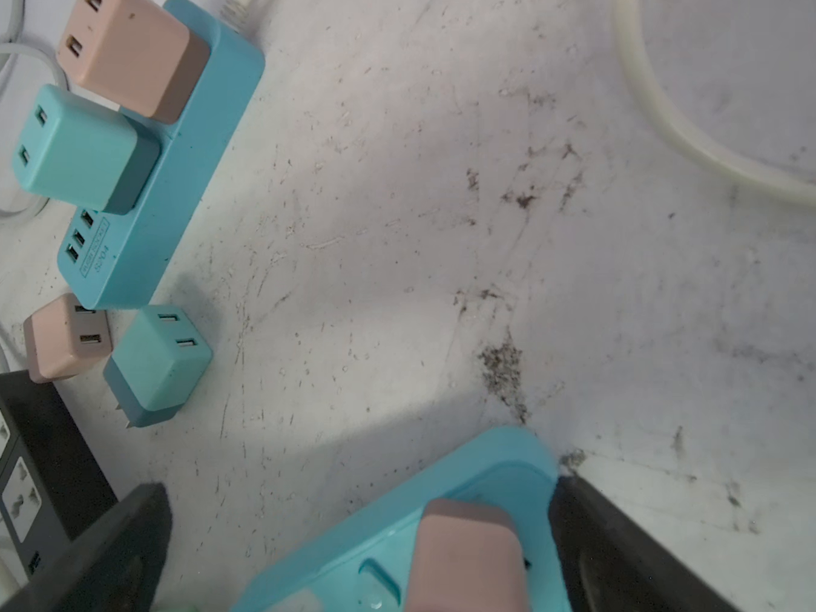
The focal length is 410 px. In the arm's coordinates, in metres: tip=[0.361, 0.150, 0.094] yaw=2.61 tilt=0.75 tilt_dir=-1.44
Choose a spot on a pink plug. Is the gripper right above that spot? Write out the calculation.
Pink plug: at (467, 564)
Where the gripper would land: (449, 421)
Error right in the image ≈ 0.022 m
Error up in the image ≈ -0.016 m
Image right, in the arm's axes = (cos(yaw), sin(yaw)) = (cos(2.61), sin(2.61)) = (-0.862, 0.507)
Image up, in the arm's axes = (-sin(yaw), cos(yaw)) = (-0.507, -0.862)
Move = error right × image right + error up × image up = 0.022 × (-0.862, 0.507) + (-0.016) × (-0.507, -0.862) = (-0.011, 0.025) m
Goal = tip + move = (0.361, 0.150) + (-0.011, 0.025) = (0.350, 0.175) m
Distance to move = √((-0.011)² + 0.025²) = 0.027 m
Lined up (within 0.02 m)? 0.027 ≥ 0.02, so no
